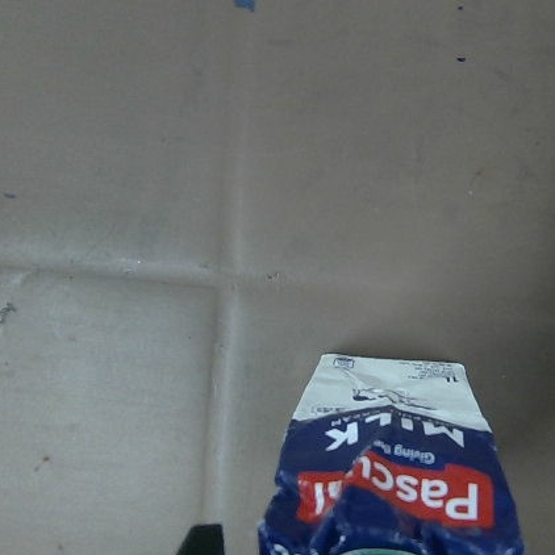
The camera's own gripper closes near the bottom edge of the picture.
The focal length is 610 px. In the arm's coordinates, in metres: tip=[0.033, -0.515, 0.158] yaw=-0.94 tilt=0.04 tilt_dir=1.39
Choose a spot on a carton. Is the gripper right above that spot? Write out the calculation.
Carton: at (392, 526)
Where the gripper would land: (407, 537)
Gap right in the picture: about -0.004 m
Gap up in the picture: about 0.009 m
Picture right, in the arm's axes = (cos(yaw), sin(yaw)) = (cos(-0.94), sin(-0.94)) = (0.590, -0.808)
Picture up, in the arm's axes = (-sin(yaw), cos(yaw)) = (0.808, 0.590)
Move = gap right * picture right + gap up * picture up = -0.004 * (0.590, -0.808) + 0.009 * (0.808, 0.590) = (0.005, 0.009) m
New position = tip + move = (0.033, -0.515) + (0.005, 0.009) = (0.038, -0.506) m
Length of the move = sqrt(0.005^2 + 0.009^2) = 0.010 m
Lined up (within 0.02 m)? 0.010 < 0.02, so yes
